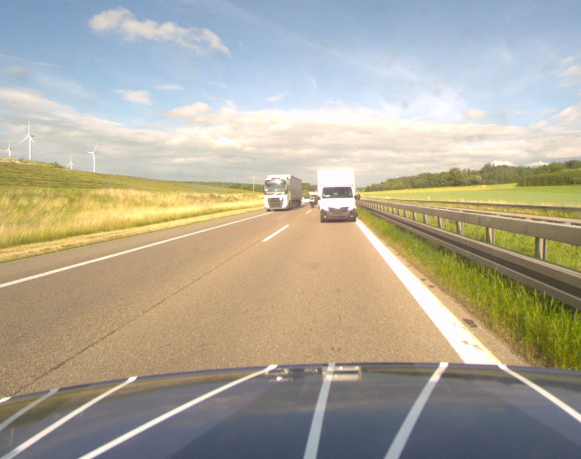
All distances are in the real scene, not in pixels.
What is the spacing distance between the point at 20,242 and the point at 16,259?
13.6 feet

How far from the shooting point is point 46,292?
280 inches

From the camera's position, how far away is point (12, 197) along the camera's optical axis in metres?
30.4

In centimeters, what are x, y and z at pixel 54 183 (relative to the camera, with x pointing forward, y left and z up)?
(5389, 3432, 711)

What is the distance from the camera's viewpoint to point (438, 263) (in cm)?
641

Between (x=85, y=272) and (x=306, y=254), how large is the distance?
17.6 feet

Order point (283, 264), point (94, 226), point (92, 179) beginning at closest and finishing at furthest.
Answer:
point (283, 264), point (94, 226), point (92, 179)

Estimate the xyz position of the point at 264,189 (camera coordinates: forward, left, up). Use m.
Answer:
(35.59, 2.47, 4.32)

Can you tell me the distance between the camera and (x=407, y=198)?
233ft

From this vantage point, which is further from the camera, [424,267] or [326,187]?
[326,187]

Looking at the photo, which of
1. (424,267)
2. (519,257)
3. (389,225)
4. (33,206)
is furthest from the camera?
(33,206)

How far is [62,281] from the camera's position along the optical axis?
26.5ft

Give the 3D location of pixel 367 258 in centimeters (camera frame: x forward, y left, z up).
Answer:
(848, -206, -74)

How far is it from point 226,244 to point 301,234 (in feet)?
10.9

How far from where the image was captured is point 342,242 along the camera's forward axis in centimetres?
1146

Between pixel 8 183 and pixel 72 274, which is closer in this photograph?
pixel 72 274

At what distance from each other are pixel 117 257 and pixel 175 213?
57.7 ft

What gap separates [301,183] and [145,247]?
37.9 metres

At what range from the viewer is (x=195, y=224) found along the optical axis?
904 inches

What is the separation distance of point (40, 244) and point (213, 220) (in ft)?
37.3

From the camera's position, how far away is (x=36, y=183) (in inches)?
1986

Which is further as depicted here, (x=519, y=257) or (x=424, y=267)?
(x=424, y=267)

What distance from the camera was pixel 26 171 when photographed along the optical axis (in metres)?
63.6
